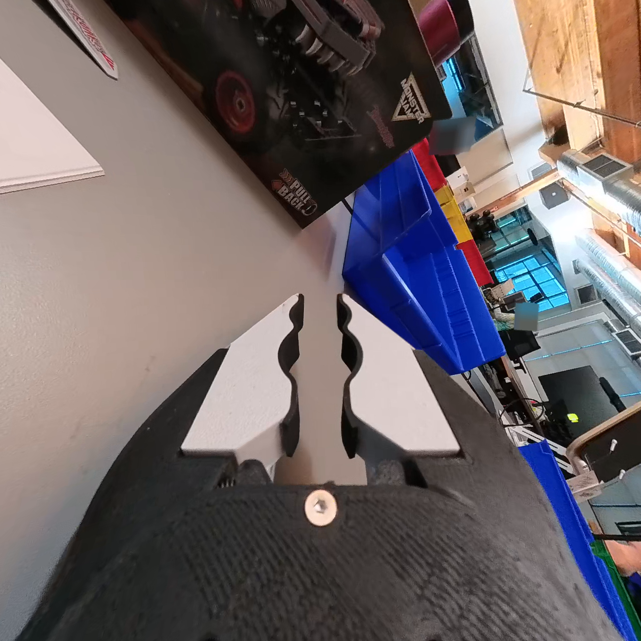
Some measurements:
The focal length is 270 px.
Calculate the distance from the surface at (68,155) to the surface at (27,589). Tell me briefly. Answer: I'd say 15 centimeters.
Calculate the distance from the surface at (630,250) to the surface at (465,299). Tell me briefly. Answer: I'd say 724 centimeters.
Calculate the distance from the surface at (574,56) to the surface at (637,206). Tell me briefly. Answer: I'd say 298 centimeters.
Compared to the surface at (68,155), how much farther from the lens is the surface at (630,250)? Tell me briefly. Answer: Looks like 484 centimeters.
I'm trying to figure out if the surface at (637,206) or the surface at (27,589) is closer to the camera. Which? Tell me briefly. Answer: The surface at (27,589) is closest.
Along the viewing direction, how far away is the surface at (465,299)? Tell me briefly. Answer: Roughly 41 centimeters.
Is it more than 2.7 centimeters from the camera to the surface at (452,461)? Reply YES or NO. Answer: YES
